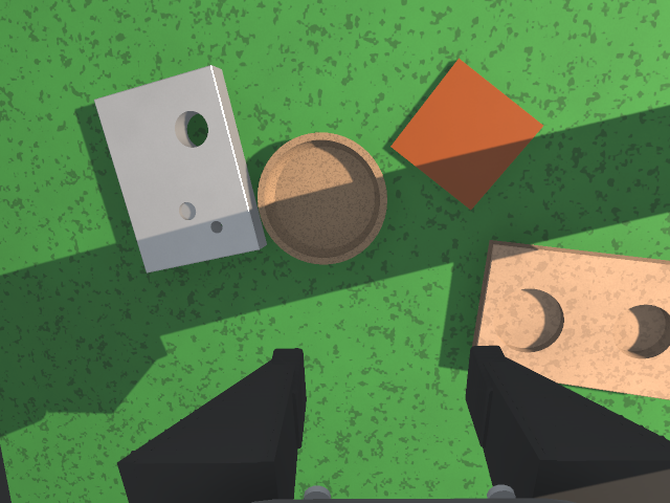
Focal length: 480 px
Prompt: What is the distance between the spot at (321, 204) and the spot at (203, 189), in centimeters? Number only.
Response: 6.1

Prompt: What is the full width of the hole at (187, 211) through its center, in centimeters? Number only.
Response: 0.9

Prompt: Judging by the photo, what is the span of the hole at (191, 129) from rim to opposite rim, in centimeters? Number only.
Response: 1.8

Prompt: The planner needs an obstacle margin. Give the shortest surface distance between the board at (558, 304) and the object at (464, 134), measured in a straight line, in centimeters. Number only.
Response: 1.8

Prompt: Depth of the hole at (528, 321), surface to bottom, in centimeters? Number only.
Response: 0.6

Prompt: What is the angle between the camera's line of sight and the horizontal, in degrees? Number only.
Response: 75

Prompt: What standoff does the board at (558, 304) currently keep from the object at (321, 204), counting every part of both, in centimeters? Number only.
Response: 5.3

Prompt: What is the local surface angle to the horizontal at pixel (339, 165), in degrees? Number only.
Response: 0

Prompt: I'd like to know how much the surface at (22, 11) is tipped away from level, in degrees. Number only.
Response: 0

